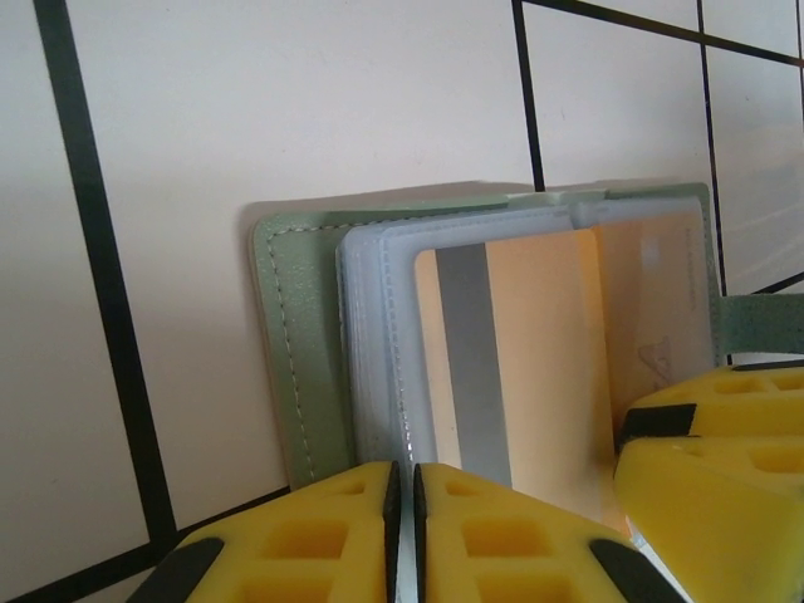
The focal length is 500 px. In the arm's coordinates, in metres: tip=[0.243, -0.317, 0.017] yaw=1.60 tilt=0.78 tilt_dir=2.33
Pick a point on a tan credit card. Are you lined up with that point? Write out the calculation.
Tan credit card: pixel (528, 364)
Going straight down, the gripper lands at: (407, 485)
Gap right in the picture ≈ 0.034 m
Gap up in the picture ≈ 0.021 m
Picture right, in the arm's axes = (cos(yaw), sin(yaw)) = (cos(1.60), sin(1.60)) = (-0.029, 1.000)
Picture up, in the arm's axes = (-sin(yaw), cos(yaw)) = (-1.000, -0.029)
Move = gap right × picture right + gap up × picture up = 0.034 × (-0.029, 1.000) + 0.021 × (-1.000, -0.029) = (-0.022, 0.033) m
New position = tip + move = (0.243, -0.317) + (-0.022, 0.033) = (0.221, -0.284) m
Length of the move = √((-0.022)² + 0.033²) = 0.040 m
Lined up (within 0.02 m)? 0.040 ≥ 0.02, so no
